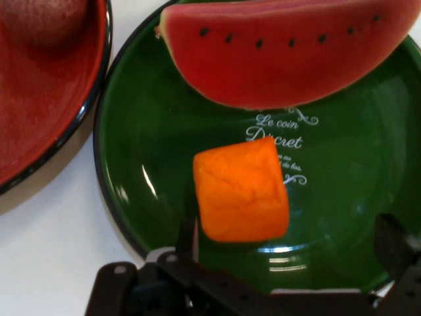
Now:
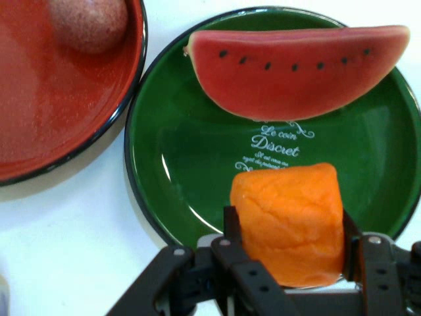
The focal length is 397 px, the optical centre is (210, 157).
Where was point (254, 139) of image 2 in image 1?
[248, 131]
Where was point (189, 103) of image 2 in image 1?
[169, 96]
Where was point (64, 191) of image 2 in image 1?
[29, 212]
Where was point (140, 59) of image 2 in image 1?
[105, 46]
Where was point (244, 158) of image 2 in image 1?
hidden
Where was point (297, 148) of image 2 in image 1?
[300, 138]
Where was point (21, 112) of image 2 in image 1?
out of view
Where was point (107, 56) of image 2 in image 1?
[68, 47]
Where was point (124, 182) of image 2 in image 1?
[99, 195]
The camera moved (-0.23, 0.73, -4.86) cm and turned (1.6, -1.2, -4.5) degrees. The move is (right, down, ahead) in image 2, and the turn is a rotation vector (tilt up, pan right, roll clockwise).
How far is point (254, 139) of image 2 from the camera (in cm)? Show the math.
Match in image 1: (248, 131)
Lens distortion: small
Without the rotation = (248, 131) rotated by (-1.6, 1.2, 4.5) degrees = (258, 145)
Parallax in y = 145 - 139 = 6 px, too small to triangulate
Depth ≈ 32.7 cm
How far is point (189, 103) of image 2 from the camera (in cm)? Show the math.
Match in image 1: (169, 96)
Lens distortion: small
Without the rotation = (169, 96) rotated by (-1.6, 1.2, 4.5) degrees = (182, 105)
Parallax in x = 182 - 189 = -7 px, too small to triangulate
Depth ≈ 33.5 cm
